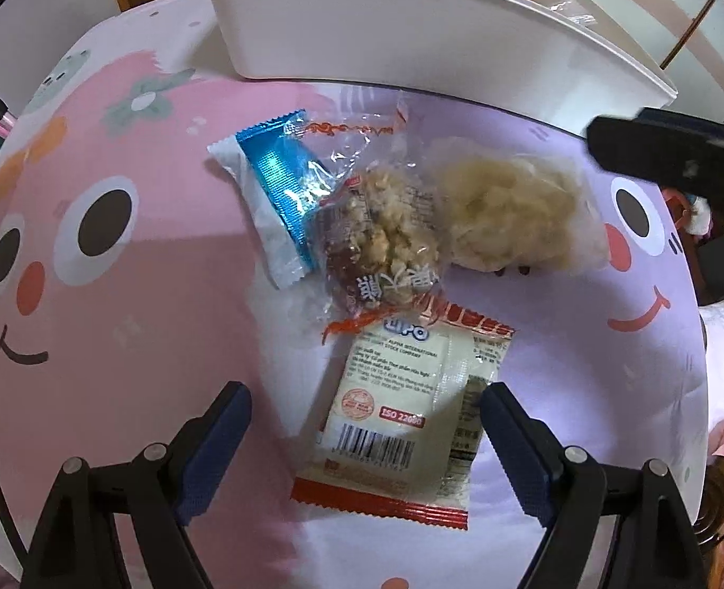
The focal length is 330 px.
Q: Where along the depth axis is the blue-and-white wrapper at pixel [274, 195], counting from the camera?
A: About 121 millimetres
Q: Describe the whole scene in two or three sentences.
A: Several small wrapped snacks lie together on a surface printed with pink and purple cartoon faces, including a beige packet with red ends, a shiny blue-and-white packet and two clear-wrapped items. A white container stands behind them. Dark gripper fingers reach in from the bottom corners, and another dark, blurry object juts in at the upper right.
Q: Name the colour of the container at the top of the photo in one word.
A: White
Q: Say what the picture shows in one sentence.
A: A gripper's black fingers are positioned around a small group of packaged snacks on a colourful cartoon-printed surface, with a white container behind them.
